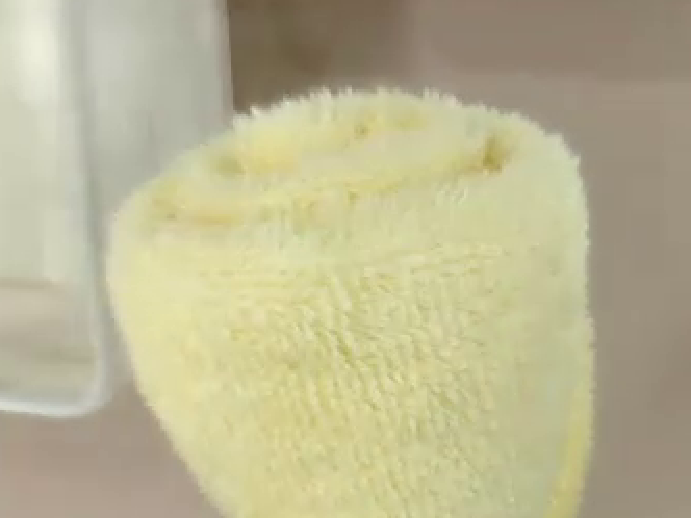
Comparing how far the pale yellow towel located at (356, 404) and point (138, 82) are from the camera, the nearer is the pale yellow towel located at (356, 404).
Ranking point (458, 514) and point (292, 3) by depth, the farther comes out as point (292, 3).
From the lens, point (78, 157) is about 27.0 cm away.
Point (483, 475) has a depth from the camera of 9.4 cm.
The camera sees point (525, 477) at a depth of 9.8 cm.
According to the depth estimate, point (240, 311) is 8.5 cm from the camera.
